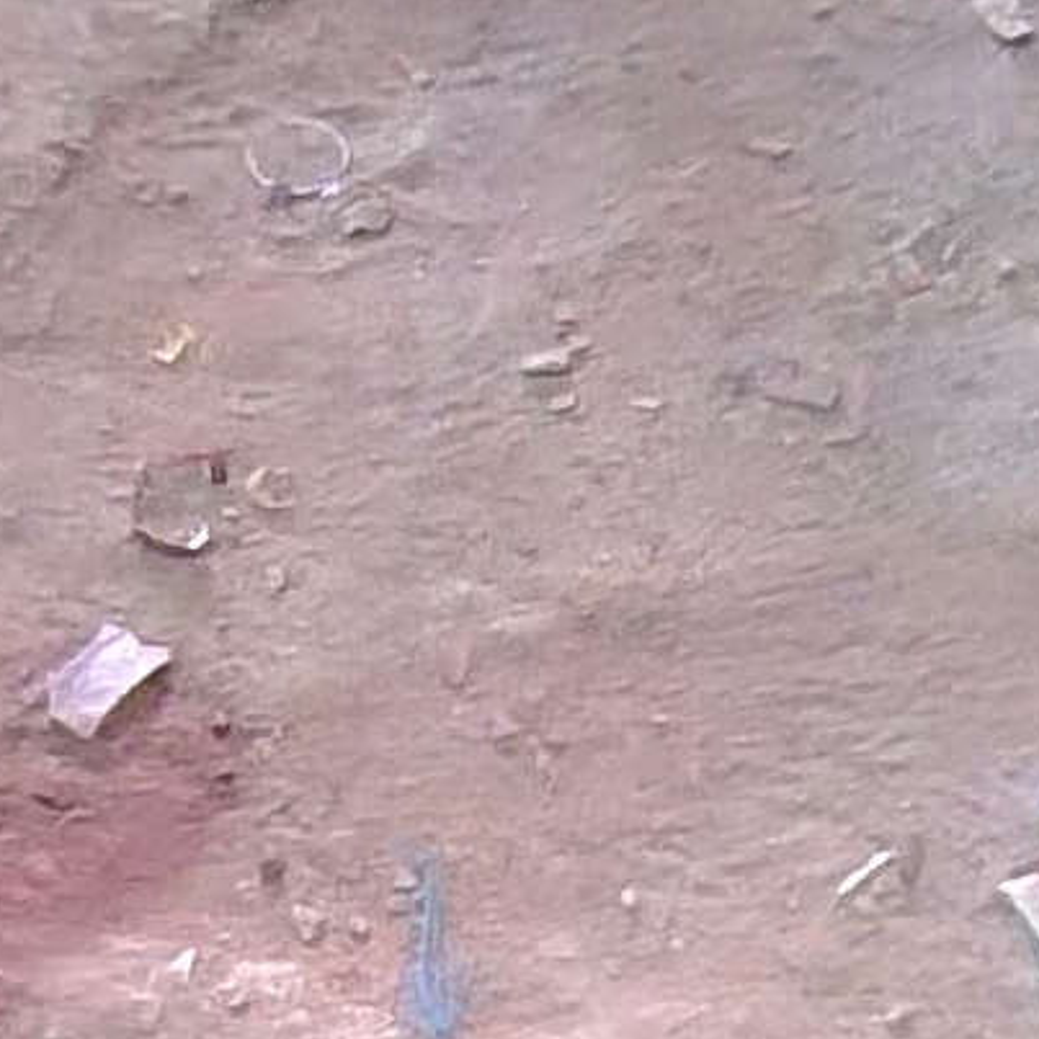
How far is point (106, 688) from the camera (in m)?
0.62
